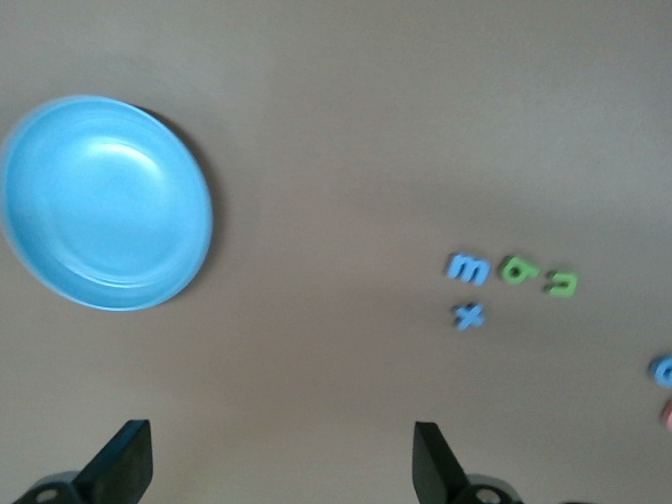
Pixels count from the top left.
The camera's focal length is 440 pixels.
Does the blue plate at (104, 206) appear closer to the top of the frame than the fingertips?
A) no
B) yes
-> B) yes
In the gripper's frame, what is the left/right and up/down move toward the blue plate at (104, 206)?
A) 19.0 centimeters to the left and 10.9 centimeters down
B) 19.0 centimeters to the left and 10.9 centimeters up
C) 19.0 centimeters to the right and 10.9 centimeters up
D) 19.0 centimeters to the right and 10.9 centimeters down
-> B) 19.0 centimeters to the left and 10.9 centimeters up
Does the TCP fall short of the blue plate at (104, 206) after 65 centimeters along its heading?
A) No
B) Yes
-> A) No
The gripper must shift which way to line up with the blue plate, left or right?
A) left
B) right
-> A) left
